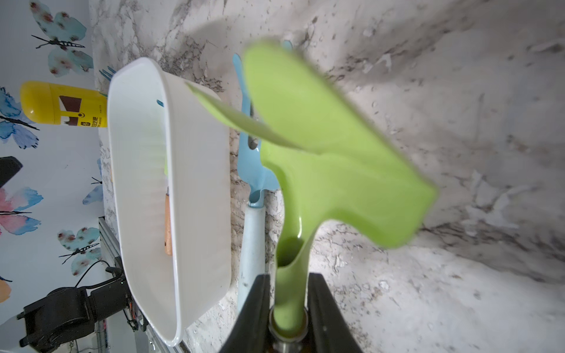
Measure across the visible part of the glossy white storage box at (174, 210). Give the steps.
True size ≈ 19.5 cm
Edge pixels: (163, 71), (184, 329)
Size in pixels = √((184 - 163)² + (329 - 71)²) = 259 px
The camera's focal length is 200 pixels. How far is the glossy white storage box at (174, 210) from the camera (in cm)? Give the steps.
Distance from the camera = focal length · true size / size in pixels = 200 · 19.5 / 259 = 15.1 cm
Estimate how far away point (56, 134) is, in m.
0.528
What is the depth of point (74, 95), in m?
0.375
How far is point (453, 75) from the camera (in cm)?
9.6
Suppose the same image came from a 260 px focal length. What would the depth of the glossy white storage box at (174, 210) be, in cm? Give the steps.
Distance from the camera = focal length · true size / size in pixels = 260 · 19.5 / 259 = 19.6 cm
